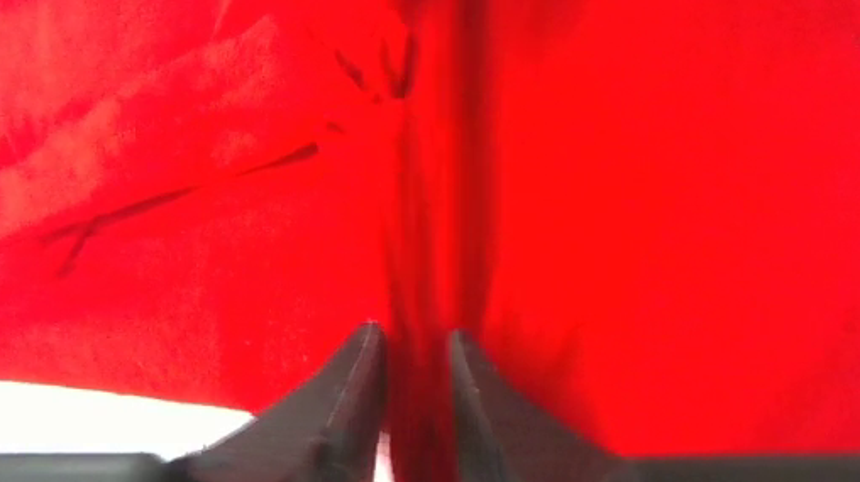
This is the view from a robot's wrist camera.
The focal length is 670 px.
Distance from the claw tips to the bright red t-shirt located at 705,102 is estimated at three inches.
